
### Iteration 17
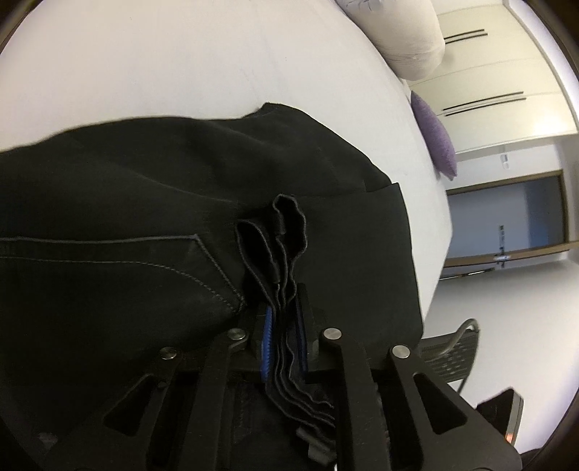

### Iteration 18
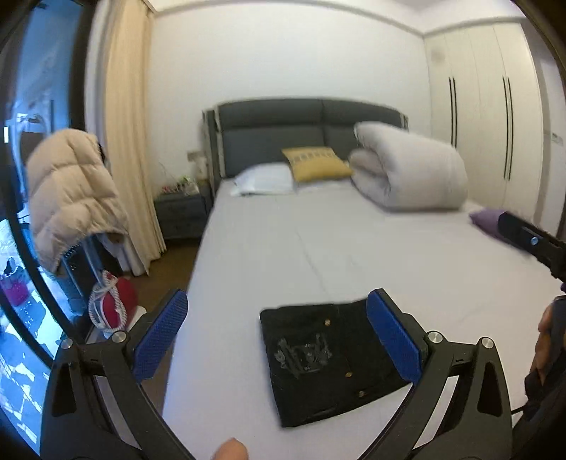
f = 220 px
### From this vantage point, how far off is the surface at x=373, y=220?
Around 35.7 inches

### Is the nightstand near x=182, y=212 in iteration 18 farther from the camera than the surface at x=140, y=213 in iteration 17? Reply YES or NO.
YES

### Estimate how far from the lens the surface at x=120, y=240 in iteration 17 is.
Around 3.2 inches

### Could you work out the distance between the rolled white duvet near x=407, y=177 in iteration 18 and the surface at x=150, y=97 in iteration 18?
Around 74.0 inches

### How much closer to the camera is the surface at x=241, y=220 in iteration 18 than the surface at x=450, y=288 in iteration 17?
34.6 inches

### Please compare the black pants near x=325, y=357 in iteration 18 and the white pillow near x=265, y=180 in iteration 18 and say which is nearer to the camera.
The black pants

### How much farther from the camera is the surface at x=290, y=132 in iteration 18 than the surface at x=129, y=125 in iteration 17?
57.7 inches

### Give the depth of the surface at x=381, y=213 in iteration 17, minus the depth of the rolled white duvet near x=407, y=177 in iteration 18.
-22.7 inches

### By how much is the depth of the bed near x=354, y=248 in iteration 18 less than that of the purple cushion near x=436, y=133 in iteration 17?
4.5 inches

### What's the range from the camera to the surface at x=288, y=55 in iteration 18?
Around 54.1 inches

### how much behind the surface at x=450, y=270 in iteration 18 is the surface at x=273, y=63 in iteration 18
Around 34.2 inches

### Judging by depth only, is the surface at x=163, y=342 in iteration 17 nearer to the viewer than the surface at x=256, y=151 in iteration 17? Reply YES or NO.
YES

